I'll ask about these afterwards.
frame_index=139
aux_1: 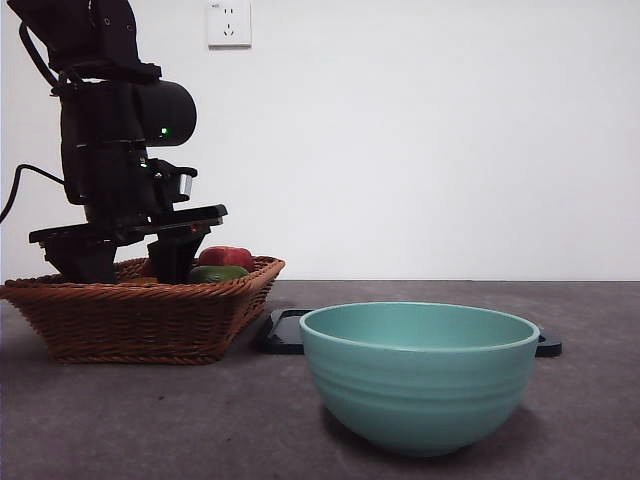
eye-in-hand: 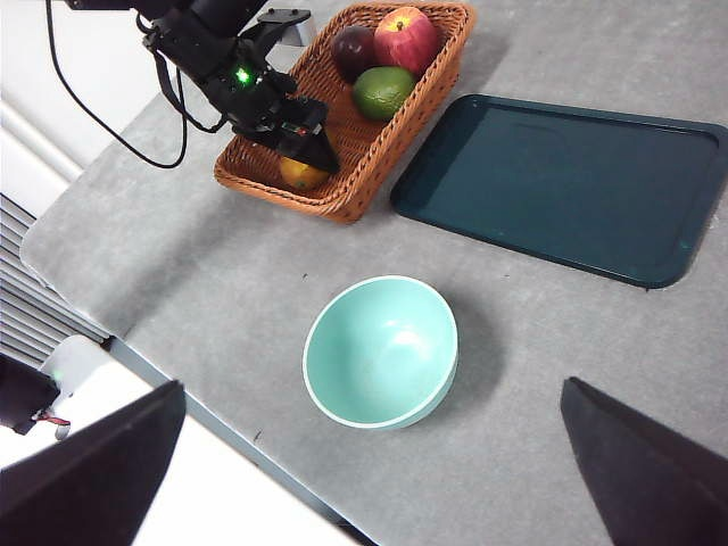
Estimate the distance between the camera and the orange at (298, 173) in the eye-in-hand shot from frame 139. 53.4 cm
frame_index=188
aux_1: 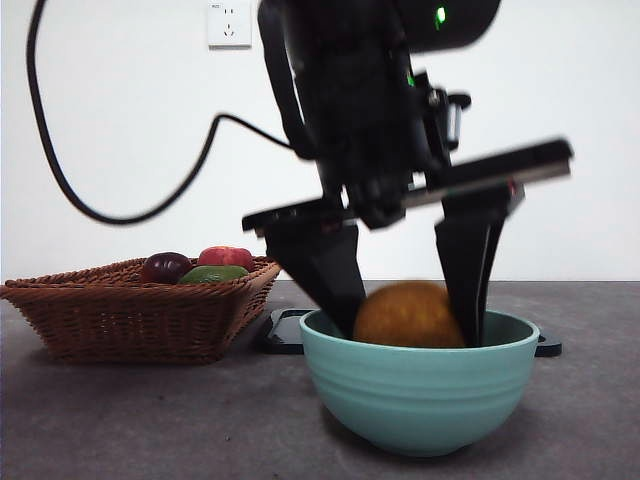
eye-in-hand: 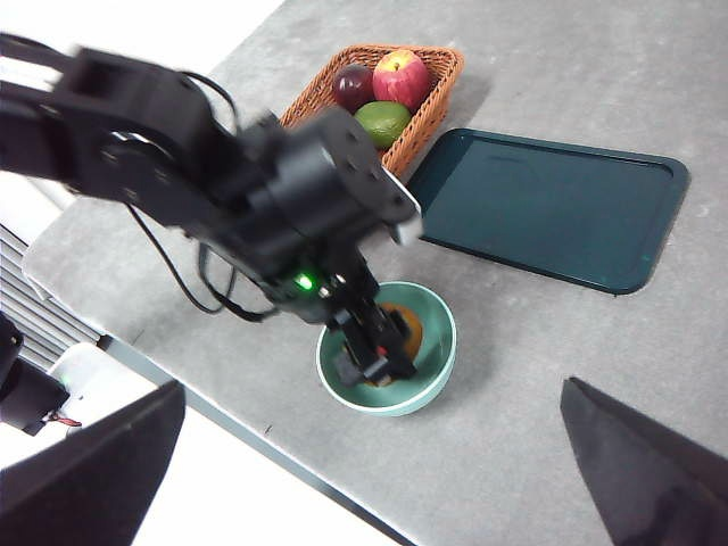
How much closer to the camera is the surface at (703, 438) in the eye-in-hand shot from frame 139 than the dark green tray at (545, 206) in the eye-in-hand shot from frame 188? 19.8 cm
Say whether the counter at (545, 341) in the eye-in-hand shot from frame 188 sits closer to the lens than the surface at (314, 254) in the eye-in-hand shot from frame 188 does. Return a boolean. False
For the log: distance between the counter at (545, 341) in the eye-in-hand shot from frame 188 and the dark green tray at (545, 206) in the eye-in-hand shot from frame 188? 15.0 cm
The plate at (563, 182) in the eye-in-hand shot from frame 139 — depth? 45.3 cm
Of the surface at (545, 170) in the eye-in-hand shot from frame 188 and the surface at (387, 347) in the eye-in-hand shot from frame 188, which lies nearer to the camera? The surface at (387, 347) in the eye-in-hand shot from frame 188
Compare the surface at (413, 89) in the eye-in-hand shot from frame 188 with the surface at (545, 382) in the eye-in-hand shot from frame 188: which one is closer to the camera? The surface at (545, 382) in the eye-in-hand shot from frame 188
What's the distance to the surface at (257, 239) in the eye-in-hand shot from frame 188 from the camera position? 29.5 cm
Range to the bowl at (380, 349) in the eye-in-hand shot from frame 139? 43.3 cm
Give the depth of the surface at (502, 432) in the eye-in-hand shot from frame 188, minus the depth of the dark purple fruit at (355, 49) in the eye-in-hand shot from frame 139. -16.6 cm
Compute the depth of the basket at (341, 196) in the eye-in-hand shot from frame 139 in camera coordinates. 46.3 cm
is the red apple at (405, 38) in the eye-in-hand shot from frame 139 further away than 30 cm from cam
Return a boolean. True
